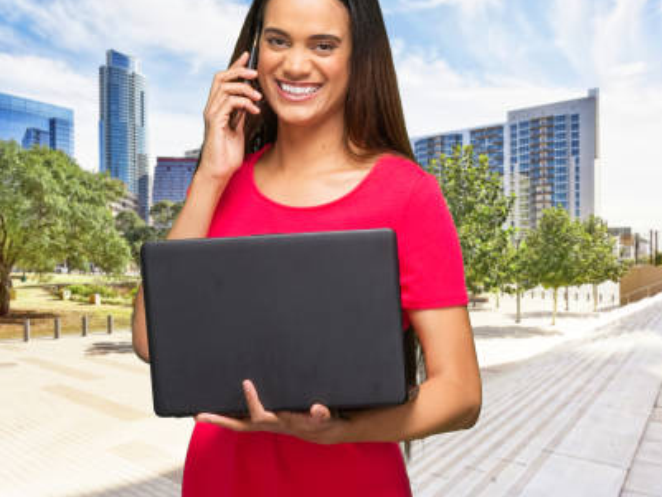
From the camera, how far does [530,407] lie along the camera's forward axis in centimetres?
817

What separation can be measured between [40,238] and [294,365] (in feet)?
69.6

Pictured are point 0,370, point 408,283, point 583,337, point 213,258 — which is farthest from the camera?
point 583,337

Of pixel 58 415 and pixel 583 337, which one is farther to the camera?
pixel 583 337

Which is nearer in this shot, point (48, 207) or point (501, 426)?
point (501, 426)

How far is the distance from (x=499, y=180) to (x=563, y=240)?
664 centimetres

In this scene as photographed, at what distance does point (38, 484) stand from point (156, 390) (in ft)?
21.8

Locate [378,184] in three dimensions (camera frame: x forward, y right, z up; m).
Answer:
(1.08, 0.10, 0.14)

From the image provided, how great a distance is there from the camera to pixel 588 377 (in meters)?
9.95

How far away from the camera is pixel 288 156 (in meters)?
1.22

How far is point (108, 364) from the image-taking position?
44.0 ft

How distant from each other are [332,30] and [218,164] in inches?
15.7

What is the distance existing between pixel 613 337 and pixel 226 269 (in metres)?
16.6

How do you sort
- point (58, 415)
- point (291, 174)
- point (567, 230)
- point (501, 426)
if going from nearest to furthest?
point (291, 174) < point (501, 426) < point (58, 415) < point (567, 230)

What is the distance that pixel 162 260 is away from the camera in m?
0.81

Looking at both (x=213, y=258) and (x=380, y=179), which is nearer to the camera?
(x=213, y=258)

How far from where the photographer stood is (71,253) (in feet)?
65.7

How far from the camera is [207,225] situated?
1.16 metres

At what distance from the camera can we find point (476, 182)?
756 inches

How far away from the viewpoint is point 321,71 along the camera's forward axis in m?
1.11

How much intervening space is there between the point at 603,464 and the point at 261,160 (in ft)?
19.0

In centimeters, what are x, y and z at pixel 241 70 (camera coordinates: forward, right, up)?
(114, -21, 42)

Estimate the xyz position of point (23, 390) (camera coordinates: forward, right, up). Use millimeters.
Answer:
(10543, -6581, -3028)
